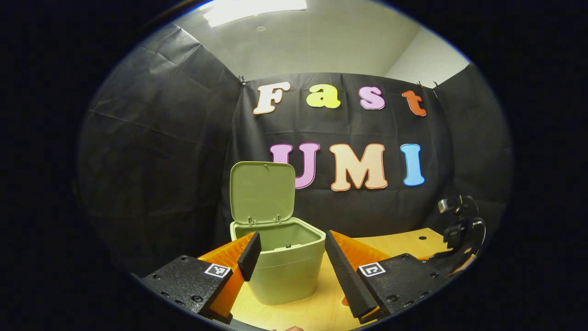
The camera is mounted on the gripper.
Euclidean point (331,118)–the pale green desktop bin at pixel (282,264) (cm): 84.2
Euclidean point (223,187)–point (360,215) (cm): 85.8
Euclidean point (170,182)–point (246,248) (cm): 58.9
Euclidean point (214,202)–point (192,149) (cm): 38.3
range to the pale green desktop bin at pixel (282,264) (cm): 22.8
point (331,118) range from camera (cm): 81.2
